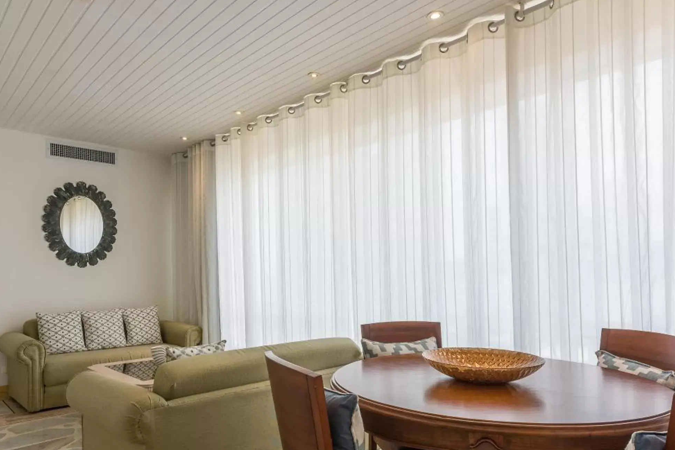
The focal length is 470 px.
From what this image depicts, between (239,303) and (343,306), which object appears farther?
(239,303)

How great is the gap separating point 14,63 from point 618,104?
146 inches

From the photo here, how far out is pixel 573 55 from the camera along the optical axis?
8.59 feet

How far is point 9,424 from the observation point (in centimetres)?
353

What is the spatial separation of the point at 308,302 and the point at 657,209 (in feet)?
8.21

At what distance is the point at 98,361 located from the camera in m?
4.12

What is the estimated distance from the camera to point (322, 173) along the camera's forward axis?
3973mm

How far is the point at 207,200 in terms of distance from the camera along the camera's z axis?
5033 mm

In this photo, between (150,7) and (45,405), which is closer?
(150,7)

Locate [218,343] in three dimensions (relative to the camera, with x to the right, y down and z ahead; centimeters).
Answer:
(-69, 68, 259)

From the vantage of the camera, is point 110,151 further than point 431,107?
Yes

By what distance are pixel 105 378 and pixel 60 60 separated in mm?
2225

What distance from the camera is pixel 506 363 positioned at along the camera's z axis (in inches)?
68.9

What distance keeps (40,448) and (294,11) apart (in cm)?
332

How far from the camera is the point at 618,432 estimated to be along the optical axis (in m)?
1.18

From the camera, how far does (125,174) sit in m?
5.48

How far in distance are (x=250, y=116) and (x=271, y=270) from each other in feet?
4.91

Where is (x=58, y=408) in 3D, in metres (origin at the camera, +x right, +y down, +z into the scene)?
(-2.55, 1.68, 3.99)

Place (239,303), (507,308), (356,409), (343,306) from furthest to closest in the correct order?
(239,303) → (343,306) → (507,308) → (356,409)

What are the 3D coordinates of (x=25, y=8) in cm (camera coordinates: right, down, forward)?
(-169, -116, 254)

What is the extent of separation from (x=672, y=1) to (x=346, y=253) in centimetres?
235

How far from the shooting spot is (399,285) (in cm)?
329

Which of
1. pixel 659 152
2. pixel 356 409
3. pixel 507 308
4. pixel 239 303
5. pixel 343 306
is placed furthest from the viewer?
pixel 239 303
